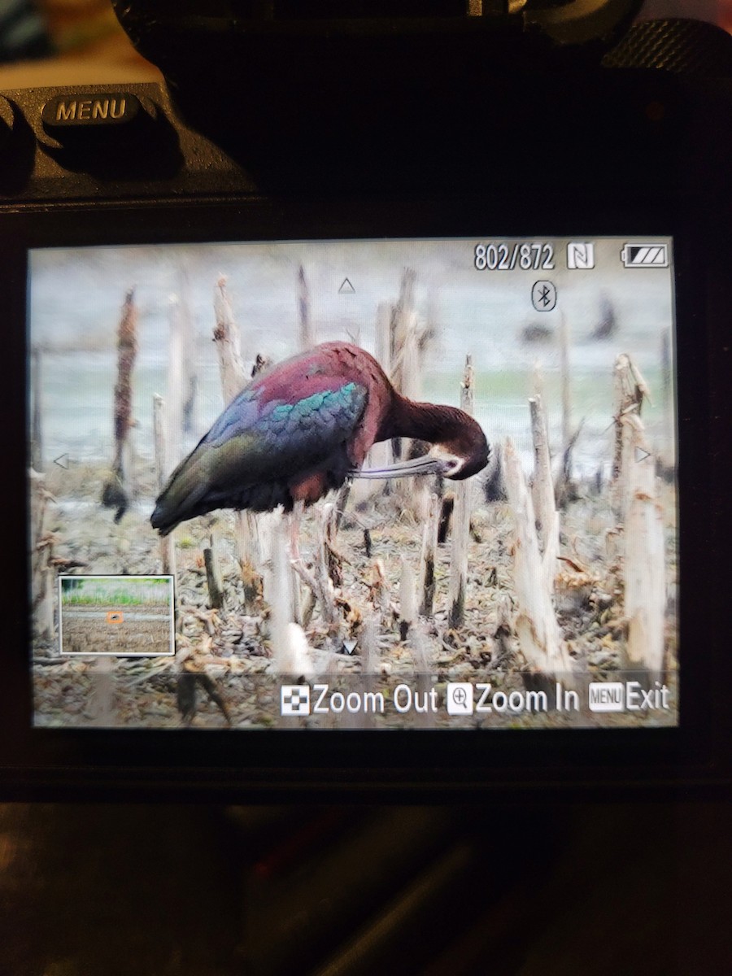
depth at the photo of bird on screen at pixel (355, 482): 3.2 inches.
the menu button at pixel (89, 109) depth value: 3.1 inches.
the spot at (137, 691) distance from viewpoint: 3.2 inches.
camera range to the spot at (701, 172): 3.1 inches.
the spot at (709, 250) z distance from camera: 3.2 inches.
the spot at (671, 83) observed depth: 3.1 inches.
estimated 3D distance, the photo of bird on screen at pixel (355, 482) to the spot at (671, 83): 1.9 inches.
